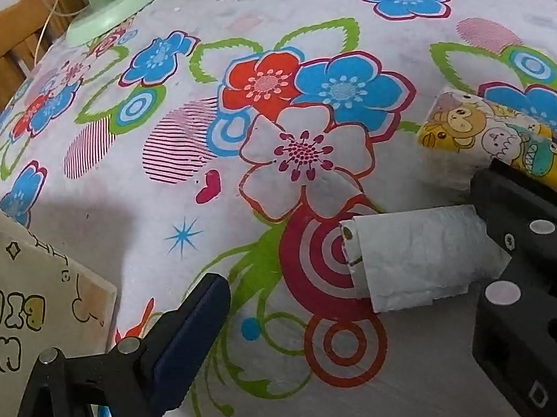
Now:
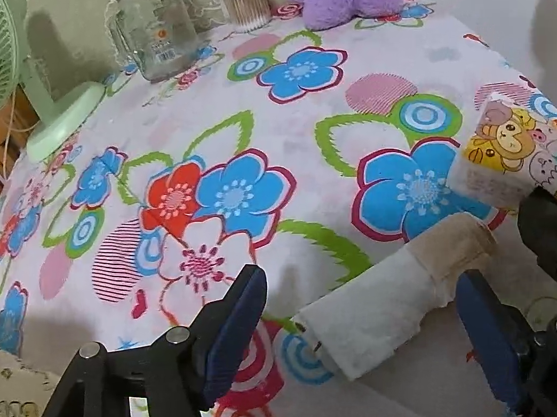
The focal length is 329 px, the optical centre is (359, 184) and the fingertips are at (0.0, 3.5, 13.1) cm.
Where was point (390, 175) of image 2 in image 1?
[508, 105]
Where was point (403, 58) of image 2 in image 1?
[505, 13]
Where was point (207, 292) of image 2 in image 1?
[311, 182]
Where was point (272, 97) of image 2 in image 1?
[378, 12]
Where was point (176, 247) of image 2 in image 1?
[270, 129]
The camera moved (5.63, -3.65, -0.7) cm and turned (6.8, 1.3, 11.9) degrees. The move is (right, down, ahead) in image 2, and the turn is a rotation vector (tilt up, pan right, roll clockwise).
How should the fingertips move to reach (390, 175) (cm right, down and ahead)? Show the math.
Match in image 1: (508, 105)
Lens distortion: too large to triangulate
Depth: about 18.8 cm
Right of the camera = (x - centre x) * depth / focal length = (390 - 359) * 18.8 / 329 = 1.8 cm
Down from the camera = (y - centre y) * depth / focal length = (175 - 184) * 18.8 / 329 = -0.5 cm
From the fingertips = (right, down, depth) - fingertips = (1.8, -0.5, 18.8) - (0.0, 3.5, 13.1) = (1.8, -4.0, 5.7) cm
Between the fingers? no
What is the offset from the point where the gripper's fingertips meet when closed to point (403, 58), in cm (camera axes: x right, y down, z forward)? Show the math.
Match in image 1: (505, 13)
Lens distortion: too large to triangulate
Depth: about 27.4 cm
Right of the camera: about 3.9 cm
Down from the camera: about -11.2 cm
From the fingertips = (right, down, depth) - fingertips = (3.9, -11.2, 27.4) - (0.0, 3.5, 13.1) = (3.9, -14.7, 14.3) cm
Between the fingers? no
